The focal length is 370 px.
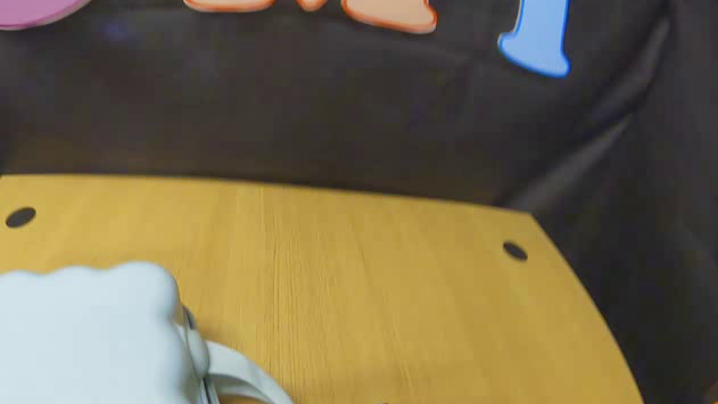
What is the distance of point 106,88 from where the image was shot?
1.391ft

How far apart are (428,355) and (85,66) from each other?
0.640 metres

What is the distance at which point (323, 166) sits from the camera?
609 millimetres

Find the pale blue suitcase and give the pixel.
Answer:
(52,362)

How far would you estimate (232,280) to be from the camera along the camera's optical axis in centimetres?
40.9

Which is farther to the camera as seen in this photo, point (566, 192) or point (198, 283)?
point (566, 192)

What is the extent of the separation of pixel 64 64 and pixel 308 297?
525mm

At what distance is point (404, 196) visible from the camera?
690mm

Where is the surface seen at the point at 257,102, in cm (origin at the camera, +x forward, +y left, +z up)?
(50.6, 14.1, 17.0)

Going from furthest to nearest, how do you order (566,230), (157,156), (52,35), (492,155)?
(566,230)
(492,155)
(157,156)
(52,35)

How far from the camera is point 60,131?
1.469 feet

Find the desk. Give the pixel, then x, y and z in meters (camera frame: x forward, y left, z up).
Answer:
(382,305), at (0.434, -0.032, -0.143)

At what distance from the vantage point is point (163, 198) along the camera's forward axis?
52.1 cm

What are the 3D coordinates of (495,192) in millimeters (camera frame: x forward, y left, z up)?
(719, -282, 31)

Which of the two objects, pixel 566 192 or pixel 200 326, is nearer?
pixel 200 326

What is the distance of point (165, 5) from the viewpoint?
36.6cm

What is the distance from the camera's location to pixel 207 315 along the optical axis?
352mm

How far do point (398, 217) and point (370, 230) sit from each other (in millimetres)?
74

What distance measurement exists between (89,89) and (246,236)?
360mm
